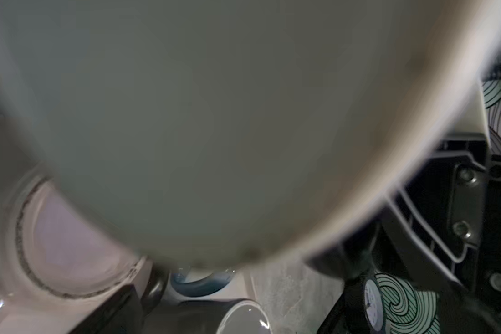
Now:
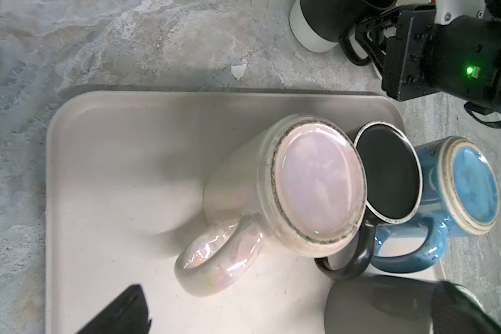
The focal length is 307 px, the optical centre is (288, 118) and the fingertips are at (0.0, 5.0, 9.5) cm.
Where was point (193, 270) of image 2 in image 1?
out of view
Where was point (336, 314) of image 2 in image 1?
out of view
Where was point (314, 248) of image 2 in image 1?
[73, 303]
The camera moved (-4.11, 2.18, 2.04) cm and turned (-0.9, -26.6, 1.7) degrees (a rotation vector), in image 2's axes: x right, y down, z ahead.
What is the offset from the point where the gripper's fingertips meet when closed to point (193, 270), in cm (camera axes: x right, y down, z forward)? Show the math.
Same point in image 1: out of view, so can't triangulate
Estimated depth ≈ 18.4 cm
Right of the camera ≈ -5.7 cm
Down from the camera ≈ 8.5 cm
Offset = (right, down, depth) - fingertips = (-5.7, 8.5, 18.4) - (0.0, 5.0, 9.5) = (-5.7, 3.5, 8.9) cm
Would closing now pinch that exact spot? no
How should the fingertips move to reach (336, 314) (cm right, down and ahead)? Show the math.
Same point in image 1: out of view, so can't triangulate
Estimated depth ≈ 28.4 cm
Right of the camera ≈ 4.5 cm
Down from the camera ≈ 16.9 cm
Offset = (right, down, depth) - fingertips = (4.5, 16.9, 28.4) - (0.0, 5.0, 9.5) = (4.5, 11.9, 18.9) cm
Would closing now pinch that exact spot? no
